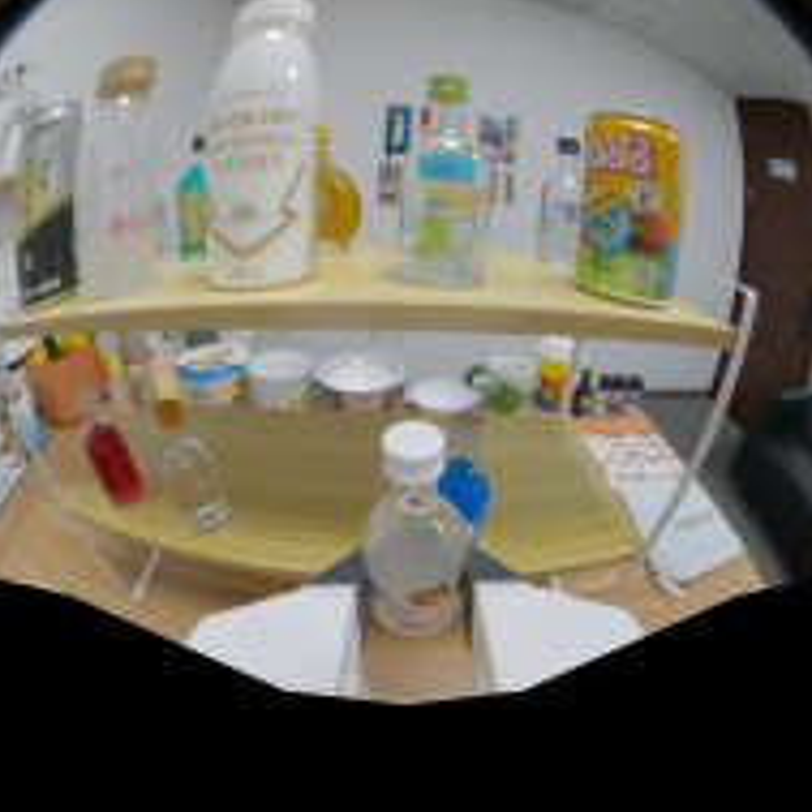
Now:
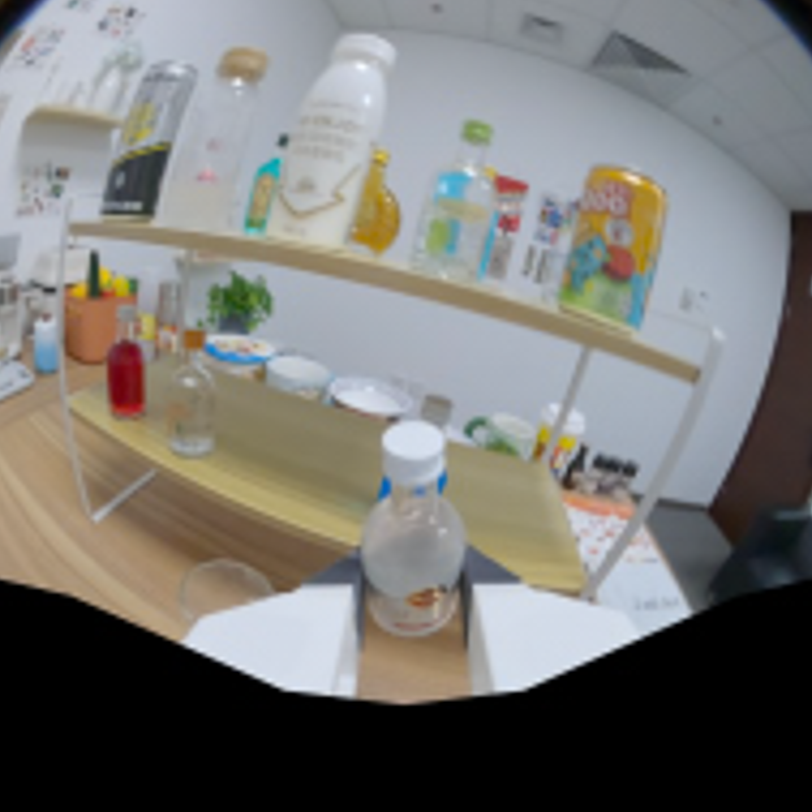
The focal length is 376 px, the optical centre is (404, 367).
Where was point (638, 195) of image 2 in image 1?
[657, 147]
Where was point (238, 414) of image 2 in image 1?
[239, 456]
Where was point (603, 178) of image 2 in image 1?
[611, 129]
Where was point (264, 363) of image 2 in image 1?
[243, 369]
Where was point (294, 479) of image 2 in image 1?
[323, 519]
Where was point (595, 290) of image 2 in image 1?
[628, 267]
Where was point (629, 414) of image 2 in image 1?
hidden
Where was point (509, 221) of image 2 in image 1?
hidden
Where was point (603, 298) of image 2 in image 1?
[639, 277]
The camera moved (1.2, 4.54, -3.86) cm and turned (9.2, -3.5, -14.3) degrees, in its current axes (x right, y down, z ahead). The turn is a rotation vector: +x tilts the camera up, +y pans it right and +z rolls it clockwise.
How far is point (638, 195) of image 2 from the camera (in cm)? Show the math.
Match in image 1: (657, 147)
Lens distortion: too large to triangulate
Depth by eye ≈ 15.5 cm
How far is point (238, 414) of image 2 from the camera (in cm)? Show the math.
Match in image 1: (239, 456)
Lens distortion: too large to triangulate
Depth by eye ≈ 33.9 cm
